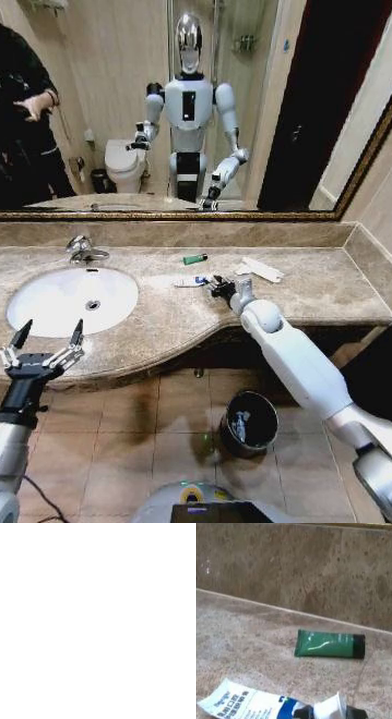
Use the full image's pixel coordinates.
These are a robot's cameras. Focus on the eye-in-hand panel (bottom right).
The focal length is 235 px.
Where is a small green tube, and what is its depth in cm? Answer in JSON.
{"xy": [330, 644], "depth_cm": 33.6}
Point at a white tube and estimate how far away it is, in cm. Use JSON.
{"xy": [254, 708], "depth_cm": 25.4}
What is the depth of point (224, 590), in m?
0.52
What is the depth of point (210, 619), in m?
0.43
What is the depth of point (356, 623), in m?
0.41
